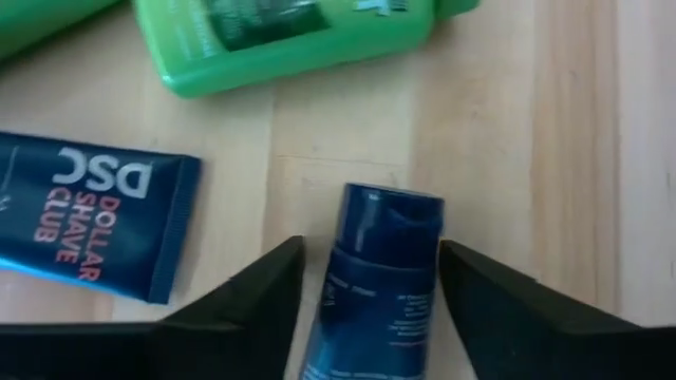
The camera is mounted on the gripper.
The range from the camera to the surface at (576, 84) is 4.7 in.
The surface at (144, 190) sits 4.1 in from the camera.
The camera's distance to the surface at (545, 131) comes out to 4.7 in.
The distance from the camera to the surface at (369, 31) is 3.9 in.
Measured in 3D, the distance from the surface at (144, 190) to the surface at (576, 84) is 5.9 in.
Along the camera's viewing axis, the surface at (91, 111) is 4.4 in out.
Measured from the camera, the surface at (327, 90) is 4.5 in away.
